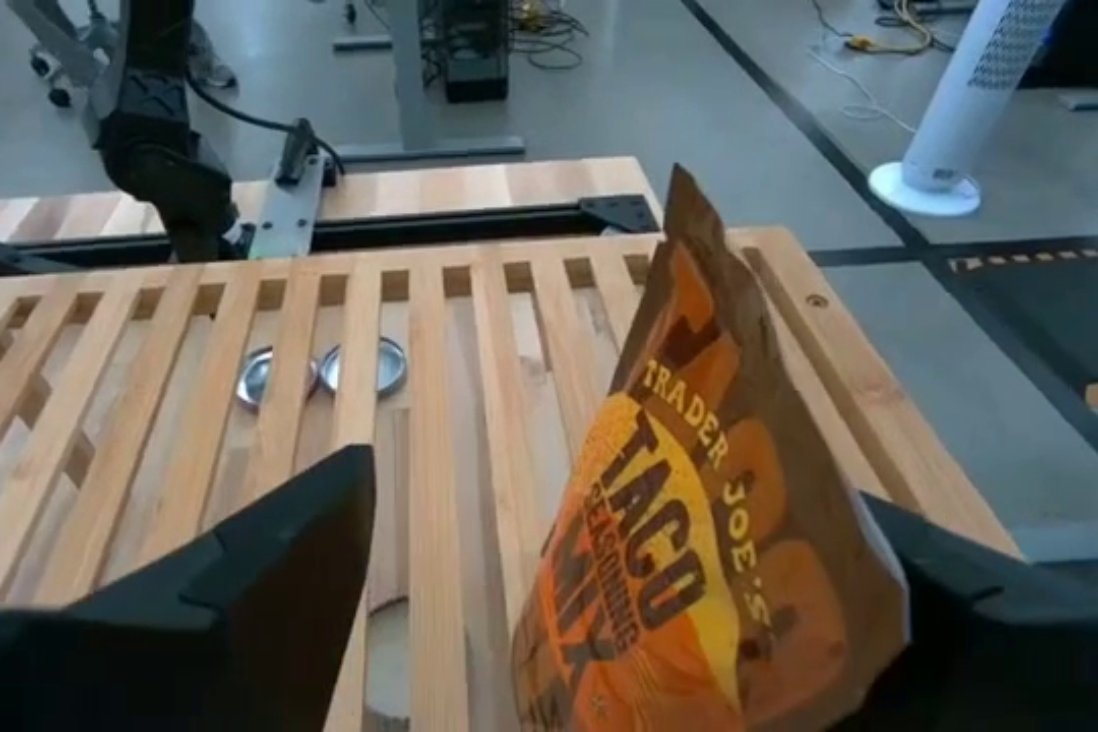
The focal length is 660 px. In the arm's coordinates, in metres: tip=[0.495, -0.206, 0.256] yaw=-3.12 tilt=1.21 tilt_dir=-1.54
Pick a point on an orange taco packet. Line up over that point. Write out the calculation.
Orange taco packet: at (708, 507)
Where the gripper would land: (525, 690)
Offset right in the image: about 0.019 m
Offset up in the image: about -0.019 m (measured in the arm's xy plane; from this camera angle, the point appears above the landing spot)
Image right, in the arm's axes = (cos(yaw), sin(yaw)) = (cos(-3.12), sin(-3.12)) = (-1.000, -0.022)
Image up, in the arm's axes = (-sin(yaw), cos(yaw)) = (0.022, -1.000)
Move = offset right * image right + offset up * image up = 0.019 * (-1.000, -0.022) + (-0.019) * (0.022, -1.000) = (-0.019, 0.019) m
Goal = tip + move = (0.495, -0.206) + (-0.019, 0.019) = (0.476, -0.187) m
Distance to move = sqrt((-0.019)^2 + 0.019^2) = 0.027 m
Already lined up (within 0.02 m)? 0.027 >= 0.02, so no
